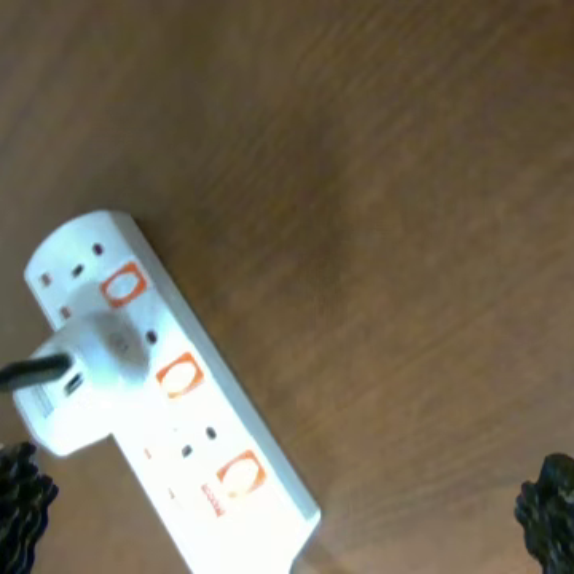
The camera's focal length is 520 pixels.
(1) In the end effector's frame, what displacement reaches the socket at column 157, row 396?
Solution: Left by 2.6 inches, then down by 3.2 inches, then forward by 5.3 inches
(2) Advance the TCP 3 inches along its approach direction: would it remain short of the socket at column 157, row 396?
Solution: Yes
